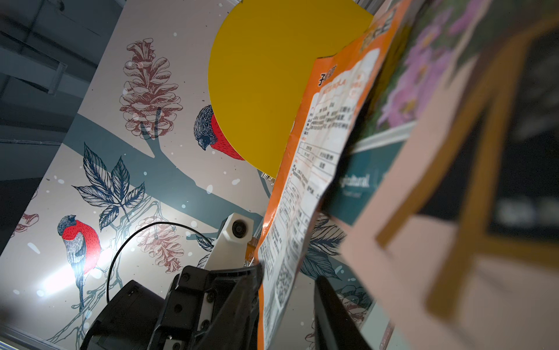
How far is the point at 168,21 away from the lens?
1.681 feet

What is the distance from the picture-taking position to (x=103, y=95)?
1.708ft

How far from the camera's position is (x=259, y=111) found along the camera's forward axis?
210 mm

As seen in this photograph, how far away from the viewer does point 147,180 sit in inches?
21.47

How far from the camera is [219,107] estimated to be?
205mm

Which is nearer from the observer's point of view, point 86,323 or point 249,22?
point 249,22

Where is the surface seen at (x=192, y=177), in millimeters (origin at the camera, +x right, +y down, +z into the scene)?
(-250, 13, 554)

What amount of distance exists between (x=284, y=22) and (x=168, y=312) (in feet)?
0.932

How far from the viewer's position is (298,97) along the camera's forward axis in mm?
213

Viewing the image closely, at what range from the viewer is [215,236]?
0.570 meters

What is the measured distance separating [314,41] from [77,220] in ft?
2.356

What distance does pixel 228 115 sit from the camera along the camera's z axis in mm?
207

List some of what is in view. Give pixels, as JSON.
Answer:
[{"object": "bag", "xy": [302, 182]}]

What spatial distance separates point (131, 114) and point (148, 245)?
1.115 ft

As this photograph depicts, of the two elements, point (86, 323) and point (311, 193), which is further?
point (86, 323)

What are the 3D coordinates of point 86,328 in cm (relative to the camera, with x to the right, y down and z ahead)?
(-54.3, 40.5, 54.8)

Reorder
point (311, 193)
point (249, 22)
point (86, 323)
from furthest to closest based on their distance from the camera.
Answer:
point (86, 323), point (249, 22), point (311, 193)

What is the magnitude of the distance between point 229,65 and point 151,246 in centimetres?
55.8
